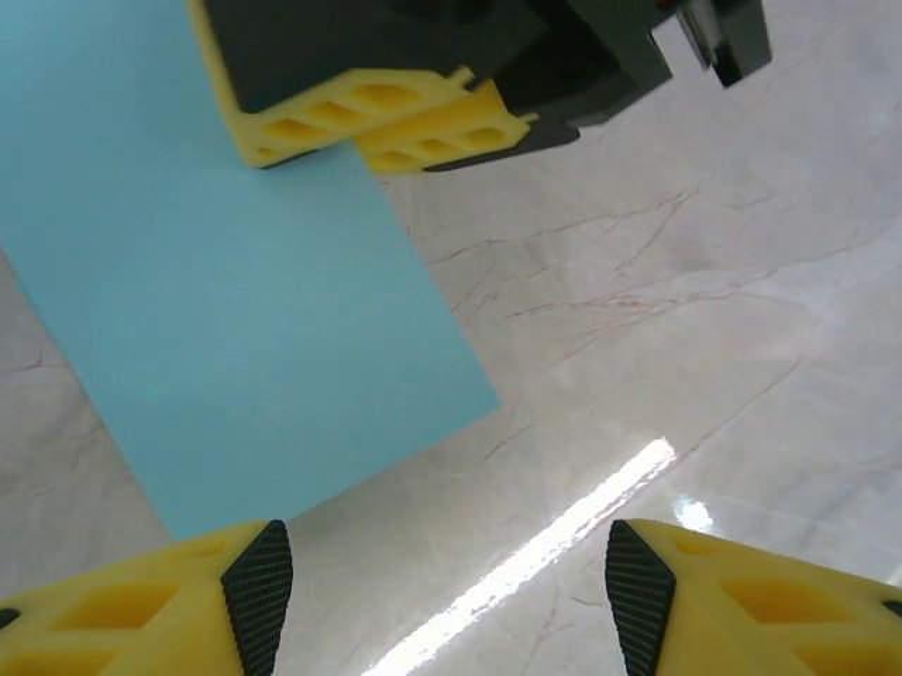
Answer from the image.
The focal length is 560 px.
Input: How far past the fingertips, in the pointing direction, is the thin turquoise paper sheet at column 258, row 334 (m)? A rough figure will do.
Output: About 0.05m along the axis.
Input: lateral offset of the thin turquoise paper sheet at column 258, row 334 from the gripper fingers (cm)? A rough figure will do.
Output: 4cm to the left, roughly.
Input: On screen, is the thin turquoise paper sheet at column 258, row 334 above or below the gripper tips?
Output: In the camera image, the thin turquoise paper sheet at column 258, row 334 is above the gripper tips.
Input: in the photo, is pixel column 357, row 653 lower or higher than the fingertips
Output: In the photo, pixel column 357, row 653 appears lower than the fingertips.
